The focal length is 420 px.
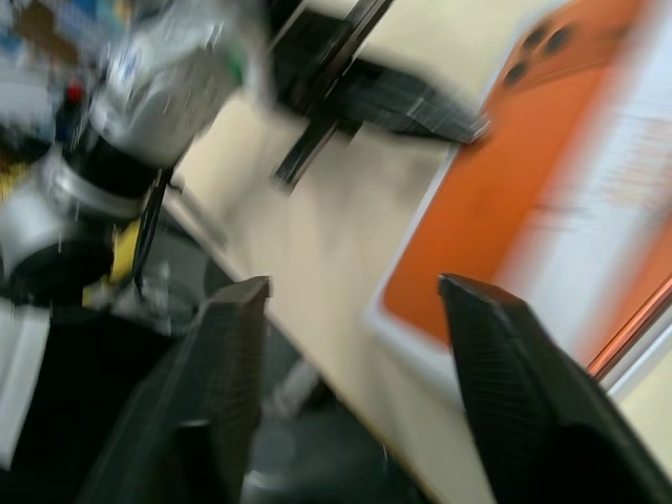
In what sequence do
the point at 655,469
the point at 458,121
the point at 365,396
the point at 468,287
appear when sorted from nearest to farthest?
the point at 655,469, the point at 468,287, the point at 458,121, the point at 365,396

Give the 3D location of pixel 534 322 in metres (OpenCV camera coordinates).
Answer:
(0.035, 0.012, 0.071)

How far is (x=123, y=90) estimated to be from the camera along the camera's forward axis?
0.219m

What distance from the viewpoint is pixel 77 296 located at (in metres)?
0.295

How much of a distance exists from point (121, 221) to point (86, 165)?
0.146 ft

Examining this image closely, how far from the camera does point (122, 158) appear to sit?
249 millimetres

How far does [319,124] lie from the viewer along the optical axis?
0.191 meters

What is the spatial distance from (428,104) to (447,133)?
0.014m

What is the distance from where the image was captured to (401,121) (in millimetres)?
165

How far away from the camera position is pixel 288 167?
0.200m

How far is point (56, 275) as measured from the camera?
0.273 meters

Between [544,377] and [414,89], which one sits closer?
[544,377]

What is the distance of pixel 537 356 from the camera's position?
64mm

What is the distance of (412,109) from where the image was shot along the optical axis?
0.162 metres

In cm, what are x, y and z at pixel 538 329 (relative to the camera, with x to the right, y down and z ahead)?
(3.5, 1.3, 7.0)

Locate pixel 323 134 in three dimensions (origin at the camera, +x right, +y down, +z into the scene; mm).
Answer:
(-3, -54, 192)

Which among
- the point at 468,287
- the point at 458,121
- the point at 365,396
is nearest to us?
the point at 468,287

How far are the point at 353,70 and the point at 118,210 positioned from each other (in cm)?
18.7

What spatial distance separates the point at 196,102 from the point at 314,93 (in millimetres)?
89

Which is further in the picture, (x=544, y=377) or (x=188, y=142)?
(x=188, y=142)

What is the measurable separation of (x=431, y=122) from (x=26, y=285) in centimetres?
27.2

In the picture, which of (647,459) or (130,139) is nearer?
(647,459)
